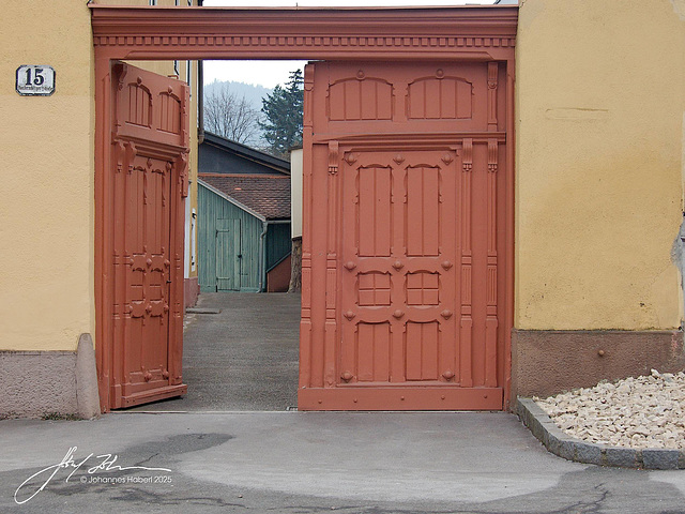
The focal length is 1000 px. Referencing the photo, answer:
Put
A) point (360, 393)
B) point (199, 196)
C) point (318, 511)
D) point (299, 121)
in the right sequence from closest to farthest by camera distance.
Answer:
point (318, 511) < point (360, 393) < point (199, 196) < point (299, 121)

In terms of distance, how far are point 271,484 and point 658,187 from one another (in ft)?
14.6

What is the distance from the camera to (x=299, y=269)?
28.8 m

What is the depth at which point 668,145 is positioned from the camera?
8.62 m

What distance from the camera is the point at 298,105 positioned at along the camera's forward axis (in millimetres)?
61125

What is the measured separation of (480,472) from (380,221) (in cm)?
302

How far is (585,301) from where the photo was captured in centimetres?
862

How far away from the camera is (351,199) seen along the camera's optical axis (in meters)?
9.02

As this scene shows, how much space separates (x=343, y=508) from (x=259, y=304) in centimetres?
1573

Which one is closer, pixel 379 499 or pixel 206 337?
pixel 379 499

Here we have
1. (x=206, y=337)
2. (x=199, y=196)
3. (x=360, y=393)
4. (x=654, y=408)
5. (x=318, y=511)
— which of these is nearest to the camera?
(x=318, y=511)

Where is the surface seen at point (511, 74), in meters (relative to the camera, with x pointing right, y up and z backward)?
(1.49, 1.62, -8.84)

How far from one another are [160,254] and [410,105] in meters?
2.92

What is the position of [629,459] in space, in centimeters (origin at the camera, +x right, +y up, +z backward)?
(189, -133, -656)

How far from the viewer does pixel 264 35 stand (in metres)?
8.85

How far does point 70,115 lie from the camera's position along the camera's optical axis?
28.7 feet

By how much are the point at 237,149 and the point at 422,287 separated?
26.4 metres

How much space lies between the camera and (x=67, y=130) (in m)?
8.73

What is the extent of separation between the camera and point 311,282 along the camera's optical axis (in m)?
8.95

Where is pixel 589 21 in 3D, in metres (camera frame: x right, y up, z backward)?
(2.13, 2.03, -8.63)

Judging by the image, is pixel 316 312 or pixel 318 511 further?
pixel 316 312

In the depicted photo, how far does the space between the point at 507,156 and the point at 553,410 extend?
2.33m

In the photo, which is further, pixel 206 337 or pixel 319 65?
pixel 206 337
